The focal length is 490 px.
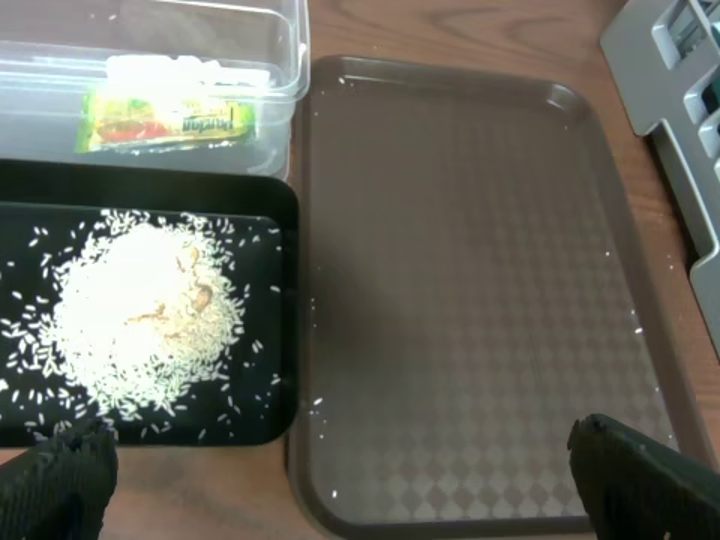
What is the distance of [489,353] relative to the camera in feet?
1.21

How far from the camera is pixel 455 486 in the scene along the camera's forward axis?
1.049ft

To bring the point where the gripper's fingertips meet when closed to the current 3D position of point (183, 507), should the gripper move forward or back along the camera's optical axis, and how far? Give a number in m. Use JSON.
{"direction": "forward", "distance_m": 0.190}

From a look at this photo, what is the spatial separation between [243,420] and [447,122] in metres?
0.33

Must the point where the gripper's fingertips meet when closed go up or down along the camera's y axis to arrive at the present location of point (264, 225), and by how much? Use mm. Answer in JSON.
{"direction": "up", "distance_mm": 68}

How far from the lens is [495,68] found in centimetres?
51.9

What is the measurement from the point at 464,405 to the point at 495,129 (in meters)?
0.27

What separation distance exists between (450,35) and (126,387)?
0.47 meters

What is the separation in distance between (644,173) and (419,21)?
0.919 ft

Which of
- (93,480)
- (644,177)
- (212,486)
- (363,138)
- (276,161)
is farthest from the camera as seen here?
(644,177)

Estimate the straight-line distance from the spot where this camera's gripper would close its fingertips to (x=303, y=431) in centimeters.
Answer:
23.3

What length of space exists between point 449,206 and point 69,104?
295 mm

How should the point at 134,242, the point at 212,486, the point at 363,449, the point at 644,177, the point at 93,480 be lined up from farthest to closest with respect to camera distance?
the point at 644,177, the point at 134,242, the point at 363,449, the point at 212,486, the point at 93,480

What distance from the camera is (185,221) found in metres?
0.36

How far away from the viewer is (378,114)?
454 mm

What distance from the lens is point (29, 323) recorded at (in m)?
0.31

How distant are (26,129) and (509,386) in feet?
1.27

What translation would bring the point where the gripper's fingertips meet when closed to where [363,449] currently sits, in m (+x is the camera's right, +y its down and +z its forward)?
(0.007, 0.083, 0.224)

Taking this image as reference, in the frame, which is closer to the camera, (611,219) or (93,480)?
(93,480)

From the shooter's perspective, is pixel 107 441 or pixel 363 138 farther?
pixel 363 138

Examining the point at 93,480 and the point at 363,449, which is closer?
the point at 93,480

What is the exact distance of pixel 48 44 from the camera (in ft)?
1.34

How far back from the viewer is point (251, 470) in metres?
0.30

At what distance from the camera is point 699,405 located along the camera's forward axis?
1.267ft

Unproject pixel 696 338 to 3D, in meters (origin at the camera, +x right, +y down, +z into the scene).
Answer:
(0.281, 0.057, 0.416)

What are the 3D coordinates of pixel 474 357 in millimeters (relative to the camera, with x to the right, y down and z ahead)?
(84, 65, 364)

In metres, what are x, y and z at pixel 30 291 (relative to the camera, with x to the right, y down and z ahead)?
(-0.223, 0.015, 0.319)
